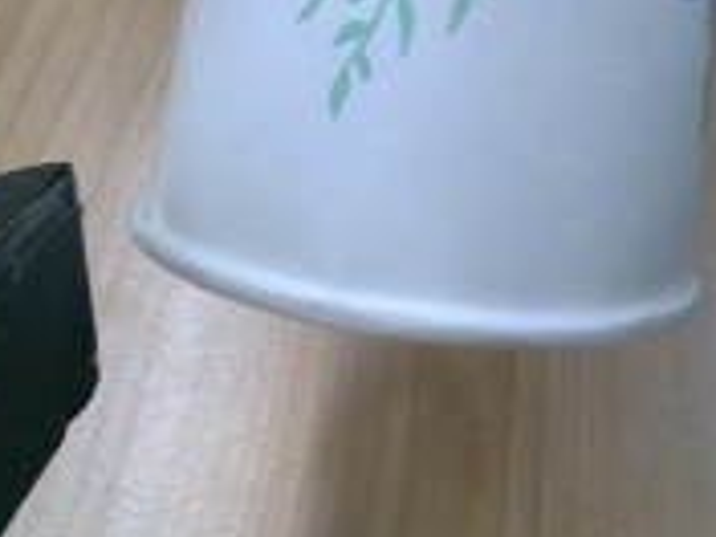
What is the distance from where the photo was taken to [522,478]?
5.99 inches

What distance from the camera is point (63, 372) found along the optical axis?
9.4 centimetres

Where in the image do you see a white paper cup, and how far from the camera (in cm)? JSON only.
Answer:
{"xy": [461, 38], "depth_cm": 8.2}

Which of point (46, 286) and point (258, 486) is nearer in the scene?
point (46, 286)

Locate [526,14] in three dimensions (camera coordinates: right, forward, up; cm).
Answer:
(1.6, 8.1, 2.4)

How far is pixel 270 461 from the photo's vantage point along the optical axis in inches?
6.14

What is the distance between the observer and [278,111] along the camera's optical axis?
0.087 metres

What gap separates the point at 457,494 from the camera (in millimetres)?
152

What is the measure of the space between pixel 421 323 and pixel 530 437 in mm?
79

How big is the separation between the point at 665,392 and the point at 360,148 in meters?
0.099

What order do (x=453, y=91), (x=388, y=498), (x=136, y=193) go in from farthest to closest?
(x=136, y=193), (x=388, y=498), (x=453, y=91)

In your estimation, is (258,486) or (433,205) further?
(258,486)

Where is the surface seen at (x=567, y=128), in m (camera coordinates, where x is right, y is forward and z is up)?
(0.020, 0.084, 0.014)

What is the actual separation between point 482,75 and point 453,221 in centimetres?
1.4

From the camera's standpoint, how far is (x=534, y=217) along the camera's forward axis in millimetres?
84

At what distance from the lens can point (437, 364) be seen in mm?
163

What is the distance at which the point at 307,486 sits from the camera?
154 millimetres
